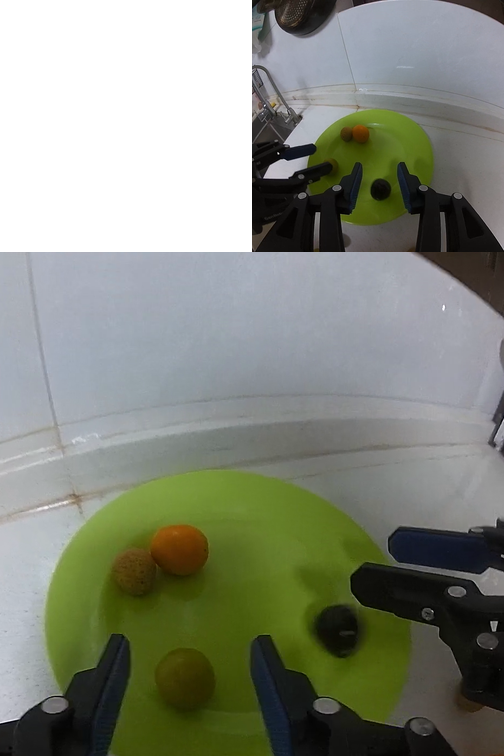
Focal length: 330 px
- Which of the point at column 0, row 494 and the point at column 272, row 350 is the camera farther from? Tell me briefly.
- The point at column 272, row 350, by depth.
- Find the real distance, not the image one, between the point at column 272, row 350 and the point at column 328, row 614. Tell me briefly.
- That's roughly 21.0 cm.
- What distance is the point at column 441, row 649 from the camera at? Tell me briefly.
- Roughly 19.4 cm.
